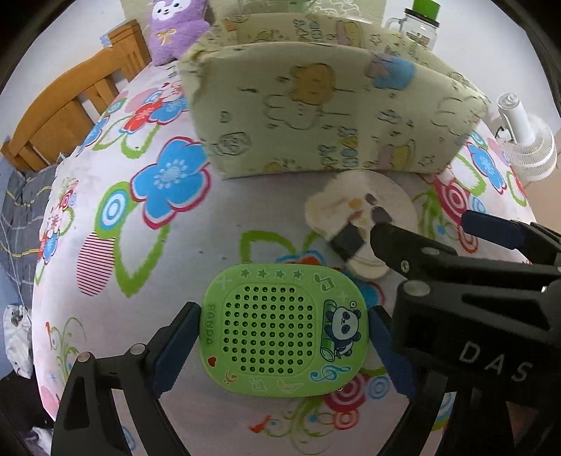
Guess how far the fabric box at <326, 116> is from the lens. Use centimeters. 9.9
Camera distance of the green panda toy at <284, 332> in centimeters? 10.3
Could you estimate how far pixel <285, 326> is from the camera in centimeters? 10.4
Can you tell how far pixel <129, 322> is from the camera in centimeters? 11.7
